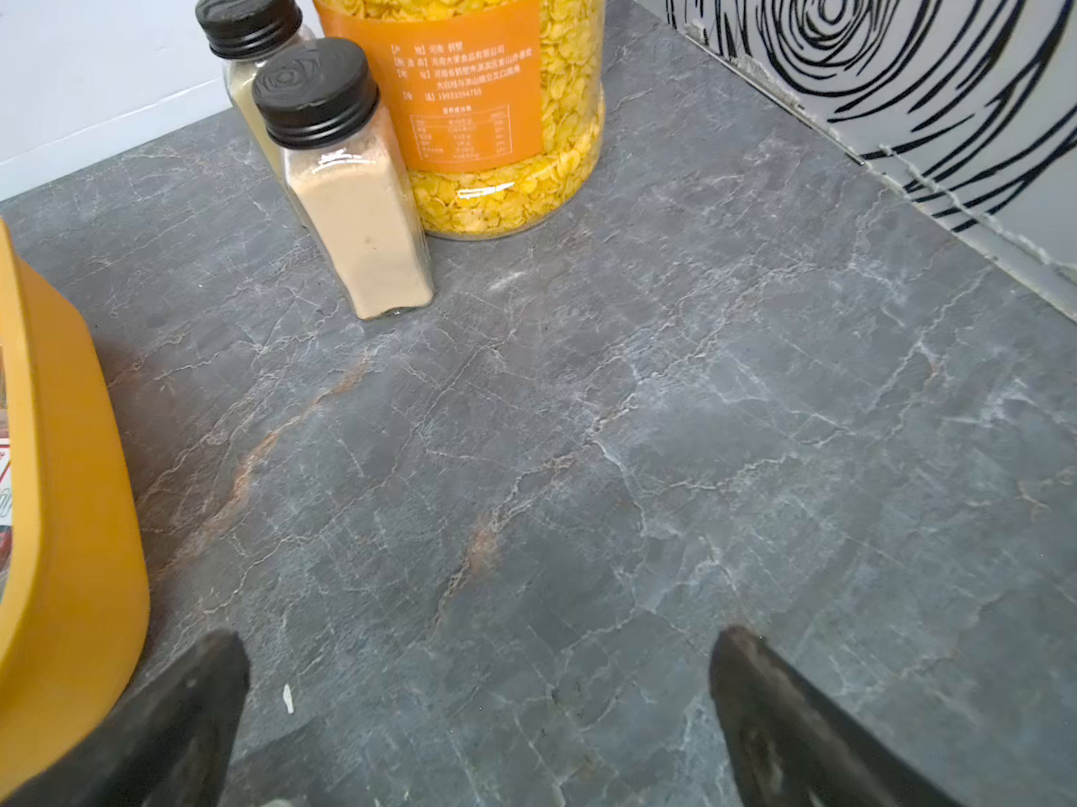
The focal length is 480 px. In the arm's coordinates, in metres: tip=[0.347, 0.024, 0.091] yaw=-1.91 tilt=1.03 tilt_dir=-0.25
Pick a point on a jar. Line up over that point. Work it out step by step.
Jar: pixel (315, 92)
Spot straight below the gripper: (515, 674)
Gap right in the image ≈ -0.054 m
Gap up in the image ≈ 0.153 m
Image right, in the arm's axes = (cos(yaw), sin(yaw)) = (cos(-1.91), sin(-1.91)) = (-0.333, -0.943)
Image up, in the arm's axes = (-sin(yaw), cos(yaw)) = (0.943, -0.333)
Move = gap right * image right + gap up * image up = -0.054 * (-0.333, -0.943) + 0.153 * (0.943, -0.333) = (0.162, 0.000) m
Goal = tip + move = (0.347, 0.024) + (0.162, 0.000) = (0.509, 0.024) m
Length of the move = sqrt(0.162^2 + 0.000^2) = 0.162 m
Lined up before moving (within 0.02 m)? 0.162 >= 0.02, so no
